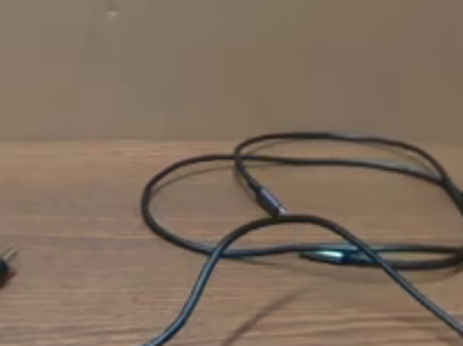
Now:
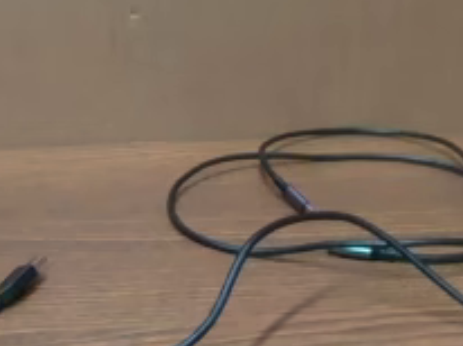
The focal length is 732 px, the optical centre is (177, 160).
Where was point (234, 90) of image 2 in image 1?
[212, 91]
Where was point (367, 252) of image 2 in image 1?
[338, 257]
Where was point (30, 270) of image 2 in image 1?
[0, 265]
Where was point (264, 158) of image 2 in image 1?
[239, 159]
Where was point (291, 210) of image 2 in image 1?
[264, 212]
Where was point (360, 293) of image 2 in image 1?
[330, 296]
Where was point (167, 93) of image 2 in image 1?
[144, 91]
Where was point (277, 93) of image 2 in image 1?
[254, 95]
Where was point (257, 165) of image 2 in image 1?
[232, 166]
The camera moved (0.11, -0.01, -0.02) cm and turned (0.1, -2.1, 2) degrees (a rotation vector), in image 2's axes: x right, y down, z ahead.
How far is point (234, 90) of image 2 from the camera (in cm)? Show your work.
In image 1: (212, 91)
Lens distortion: small
Corrected for the turn = (212, 91) rotated by (-0.1, 2.1, -2) degrees = (237, 90)
Shift in x = 237 - 234 = 3 px, too small to triangulate
Estimated depth ≈ 62.8 cm
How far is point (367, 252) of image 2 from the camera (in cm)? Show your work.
In image 1: (338, 257)
Lens distortion: small
Corrected for the turn = (338, 257) rotated by (-0.1, 2.1, -2) degrees = (370, 253)
Shift in x = 370 - 367 = 3 px, too small to triangulate
Estimated depth ≈ 46.7 cm
